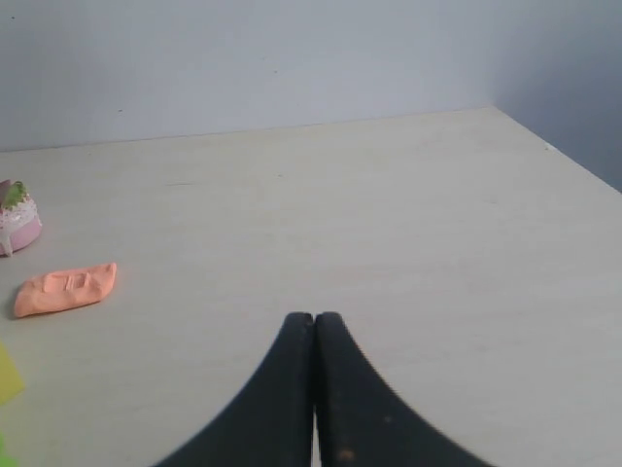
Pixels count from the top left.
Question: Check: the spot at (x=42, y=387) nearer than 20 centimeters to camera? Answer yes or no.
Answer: no

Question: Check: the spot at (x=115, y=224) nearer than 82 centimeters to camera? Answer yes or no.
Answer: yes

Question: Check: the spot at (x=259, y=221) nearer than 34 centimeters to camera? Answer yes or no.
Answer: no

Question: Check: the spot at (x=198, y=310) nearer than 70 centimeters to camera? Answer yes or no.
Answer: yes

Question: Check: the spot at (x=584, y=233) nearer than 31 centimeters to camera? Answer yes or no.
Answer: no

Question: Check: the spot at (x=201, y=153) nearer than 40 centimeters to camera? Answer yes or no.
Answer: no

